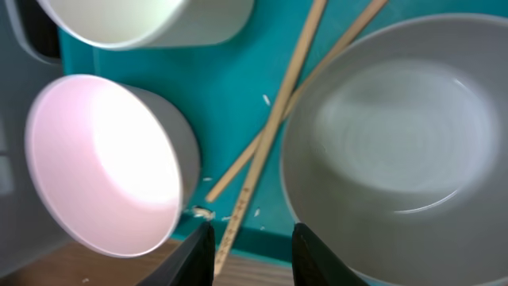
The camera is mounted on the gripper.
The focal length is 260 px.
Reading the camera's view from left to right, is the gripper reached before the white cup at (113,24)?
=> no
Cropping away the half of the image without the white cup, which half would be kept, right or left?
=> left
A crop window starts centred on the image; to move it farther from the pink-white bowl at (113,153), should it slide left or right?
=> right
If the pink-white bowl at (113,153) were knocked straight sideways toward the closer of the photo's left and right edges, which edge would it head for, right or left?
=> left
